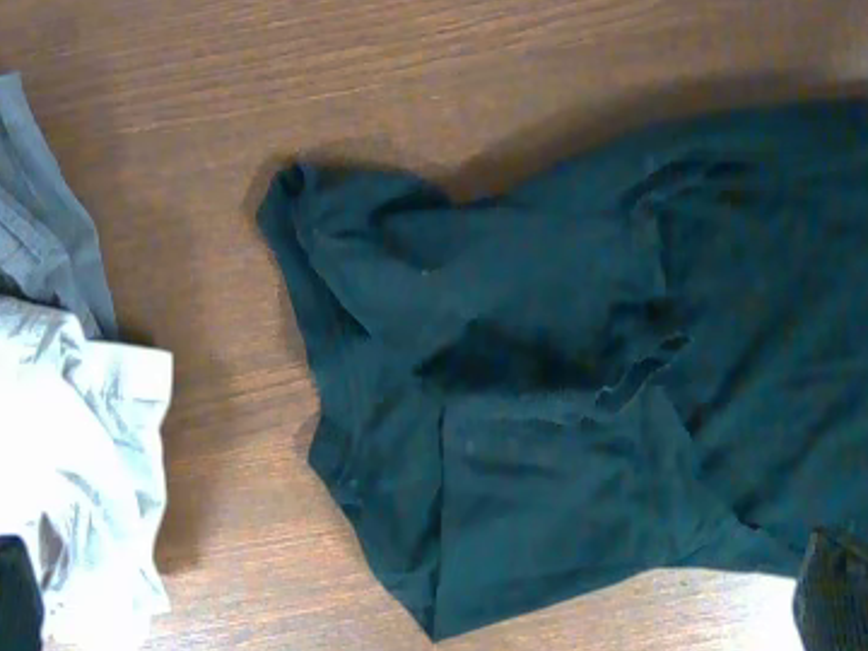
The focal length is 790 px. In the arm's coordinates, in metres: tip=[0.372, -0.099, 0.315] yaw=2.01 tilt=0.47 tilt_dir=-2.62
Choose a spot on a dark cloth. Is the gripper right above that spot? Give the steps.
Dark cloth: pixel (820, 312)
Where the gripper would land: (446, 369)
Gap right in the image: about 0.195 m
Gap up in the image: about 0.032 m
Image right, in the arm's axes = (cos(yaw), sin(yaw)) = (cos(2.01), sin(2.01)) = (-0.425, 0.905)
Image up, in the arm's axes = (-sin(yaw), cos(yaw)) = (-0.905, -0.425)
Move = gap right * image right + gap up * image up = 0.195 * (-0.425, 0.905) + 0.032 * (-0.905, -0.425) = (-0.112, 0.163) m
Goal = tip + move = (0.372, -0.099) + (-0.112, 0.163) = (0.260, 0.064) m
Length of the move = sqrt((-0.112)^2 + 0.163^2) = 0.198 m
Lined up (within 0.02 m)? 0.198 >= 0.02, so no
